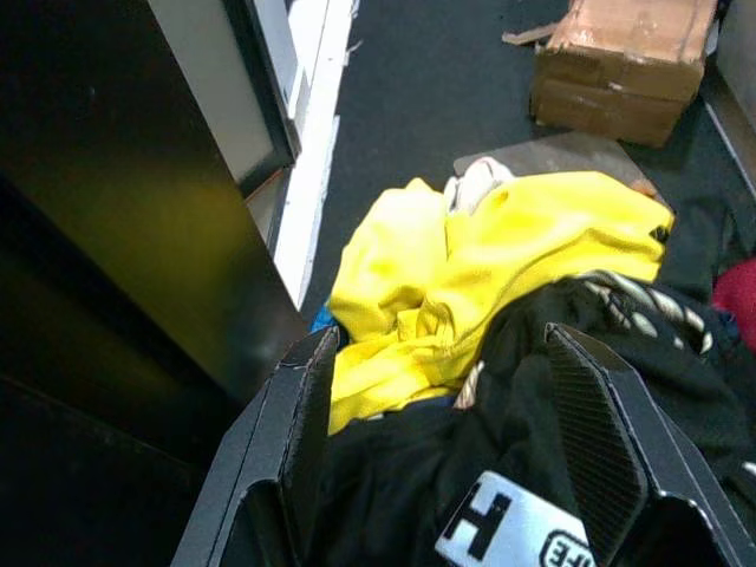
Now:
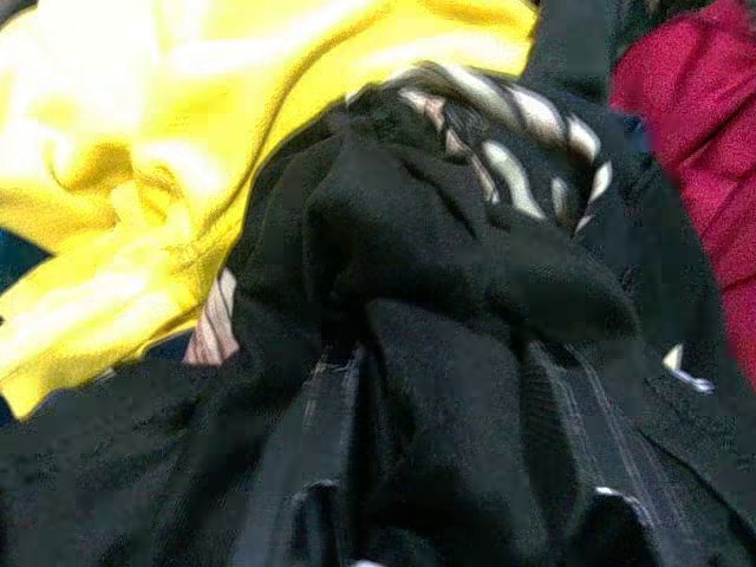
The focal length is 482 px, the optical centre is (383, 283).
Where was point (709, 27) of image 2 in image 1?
out of view
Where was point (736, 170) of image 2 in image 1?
out of view
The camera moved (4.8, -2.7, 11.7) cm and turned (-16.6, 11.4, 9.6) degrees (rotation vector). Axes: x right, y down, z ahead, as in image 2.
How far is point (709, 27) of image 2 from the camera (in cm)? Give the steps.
Same point in image 1: out of view, so can't triangulate
Depth by eye ≈ 14.4 cm
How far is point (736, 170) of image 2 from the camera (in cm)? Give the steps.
Same point in image 1: out of view, so can't triangulate
Depth by eye ≈ 12.7 cm
